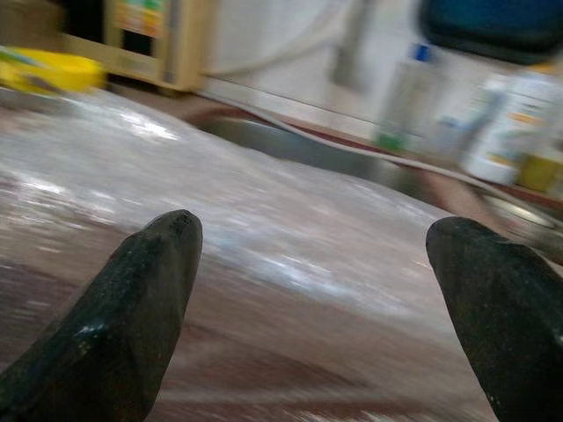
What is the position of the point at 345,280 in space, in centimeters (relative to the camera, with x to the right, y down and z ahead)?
(4.4, 5.0, 24.2)

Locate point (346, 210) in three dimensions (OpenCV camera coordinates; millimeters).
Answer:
(55, 3, 295)

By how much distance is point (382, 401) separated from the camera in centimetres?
27.2

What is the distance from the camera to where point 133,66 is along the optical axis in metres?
0.625

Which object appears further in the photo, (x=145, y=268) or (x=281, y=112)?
(x=281, y=112)

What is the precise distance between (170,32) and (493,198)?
62.8cm

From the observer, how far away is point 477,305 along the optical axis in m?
0.078

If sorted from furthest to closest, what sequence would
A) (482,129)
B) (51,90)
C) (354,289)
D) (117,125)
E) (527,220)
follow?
(482,129)
(527,220)
(51,90)
(117,125)
(354,289)

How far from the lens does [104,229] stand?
0.842 feet

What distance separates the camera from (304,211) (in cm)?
27.4

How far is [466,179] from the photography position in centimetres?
62.2

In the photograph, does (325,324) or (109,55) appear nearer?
(325,324)

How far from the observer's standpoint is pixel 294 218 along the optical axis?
0.868 feet

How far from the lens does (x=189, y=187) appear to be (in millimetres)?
277

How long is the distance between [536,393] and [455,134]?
2.225 feet

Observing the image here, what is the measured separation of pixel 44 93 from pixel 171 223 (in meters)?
0.426

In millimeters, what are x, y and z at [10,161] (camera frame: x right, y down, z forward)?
(-214, -36, 279)

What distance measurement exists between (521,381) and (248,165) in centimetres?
27.1

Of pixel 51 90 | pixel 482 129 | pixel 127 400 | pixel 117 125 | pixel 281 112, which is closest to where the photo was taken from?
pixel 127 400

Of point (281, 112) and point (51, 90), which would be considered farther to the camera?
point (281, 112)

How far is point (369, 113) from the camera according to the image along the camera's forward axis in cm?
74.2

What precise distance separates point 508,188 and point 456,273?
27.47 inches
